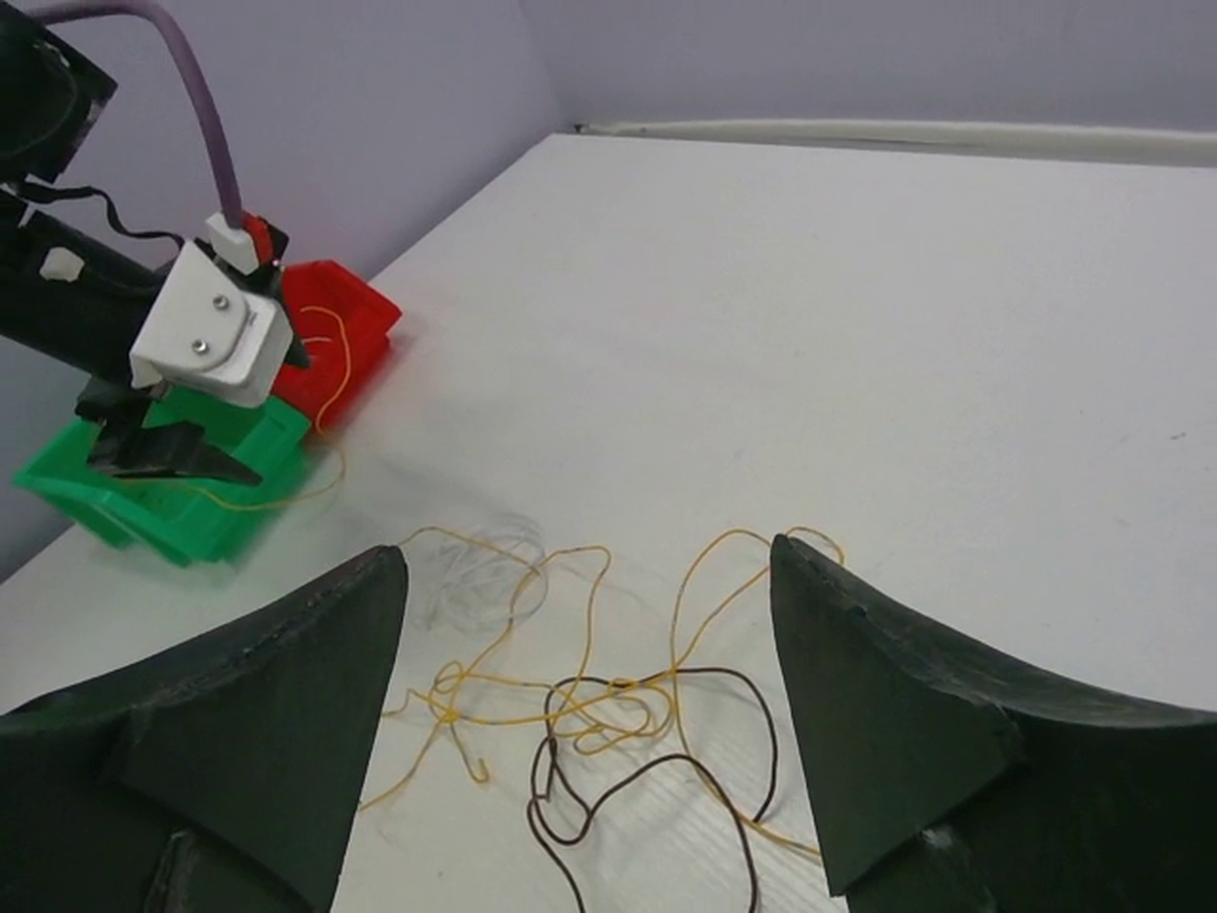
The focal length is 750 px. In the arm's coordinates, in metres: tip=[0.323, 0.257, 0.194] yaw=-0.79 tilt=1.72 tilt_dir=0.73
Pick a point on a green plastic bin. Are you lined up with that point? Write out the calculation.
Green plastic bin: pixel (272, 436)
Going straight down, the gripper lands at: (781, 875)
Error right in the image ~ -0.291 m
Error up in the image ~ 0.301 m
Image right, in the arm's axes = (cos(yaw), sin(yaw)) = (cos(-0.79), sin(-0.79)) = (0.704, -0.710)
Image up, in the arm's axes = (-sin(yaw), cos(yaw)) = (0.710, 0.704)
Move = error right * image right + error up * image up = -0.291 * (0.704, -0.710) + 0.301 * (0.710, 0.704) = (0.009, 0.419) m
Target = tip + move = (0.323, 0.257) + (0.009, 0.419) = (0.332, 0.676) m
Length of the move = sqrt(0.009**2 + 0.419**2) = 0.419 m
Lined up (within 0.02 m)? 0.419 >= 0.02, so no
